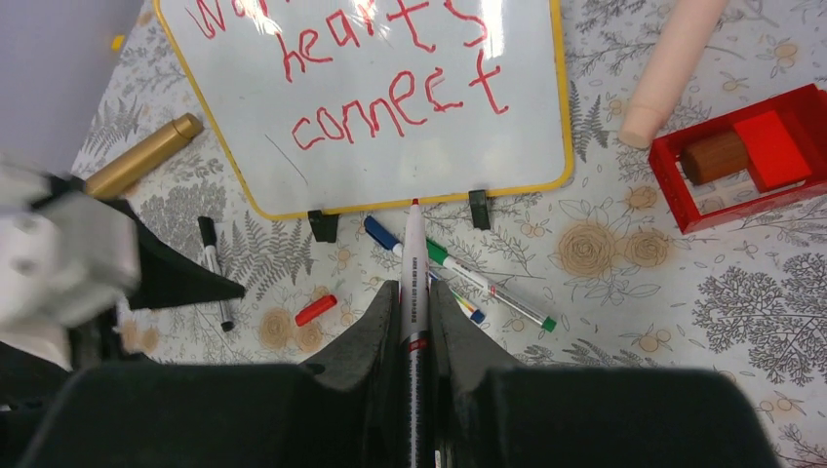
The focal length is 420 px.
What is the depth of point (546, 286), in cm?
32.3
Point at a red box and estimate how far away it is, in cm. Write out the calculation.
Position in the image: (800, 106)
Edge pixels: (733, 112), (767, 210)
Span in the image = √((767 − 733)² + (210 − 112)²) = 104 px
Actual span ≈ 6.8 cm
Depth = focal length × actual span / span in the image = 420 × 6.8 / 104 = 27.5 cm
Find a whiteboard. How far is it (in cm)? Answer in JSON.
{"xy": [383, 102], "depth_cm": 32.1}
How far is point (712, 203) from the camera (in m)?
0.294
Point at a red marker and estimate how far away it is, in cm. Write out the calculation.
Position in the image: (326, 302)
Edge pixels: (296, 322), (334, 297)
Span in the image = √((334 − 296)² + (322 − 297)²) = 45 px
Actual span ≈ 4.3 cm
Depth = focal length × actual span / span in the image = 420 × 4.3 / 45 = 40.1 cm
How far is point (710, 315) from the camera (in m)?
0.278
